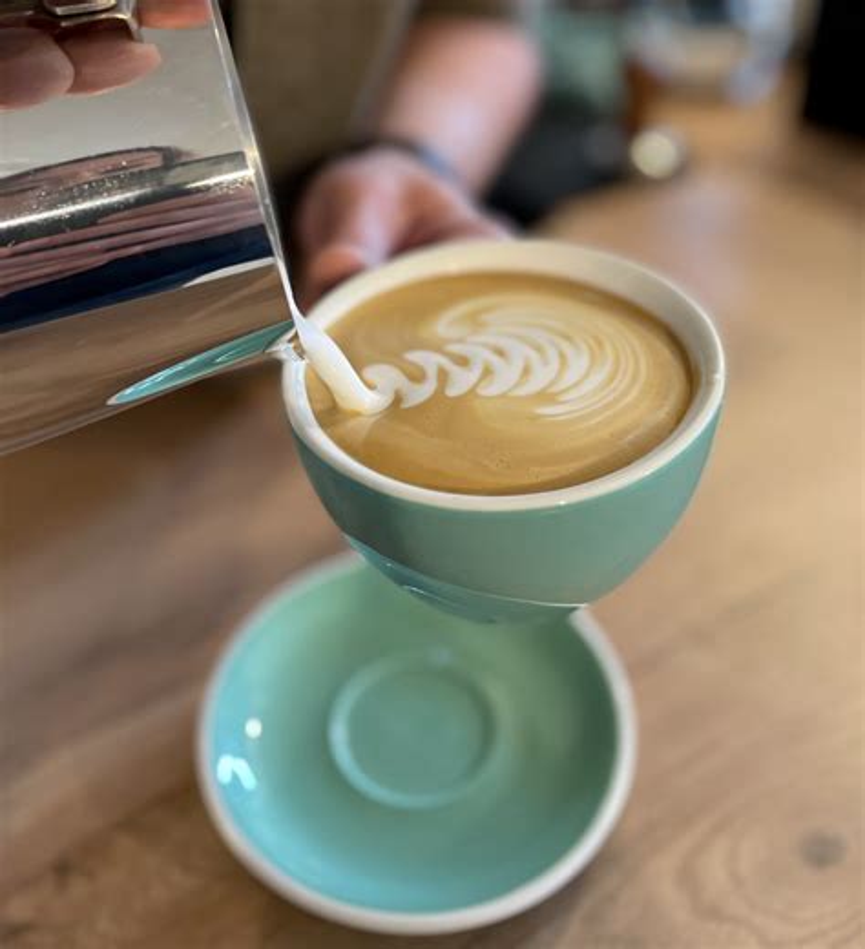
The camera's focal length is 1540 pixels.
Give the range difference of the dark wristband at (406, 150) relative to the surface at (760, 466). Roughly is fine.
roughly 97 mm
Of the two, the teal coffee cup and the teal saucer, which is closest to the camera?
the teal coffee cup
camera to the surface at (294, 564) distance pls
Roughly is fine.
roughly 559 mm
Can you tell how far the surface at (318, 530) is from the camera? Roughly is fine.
roughly 570 mm
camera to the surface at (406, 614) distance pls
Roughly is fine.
roughly 542 mm
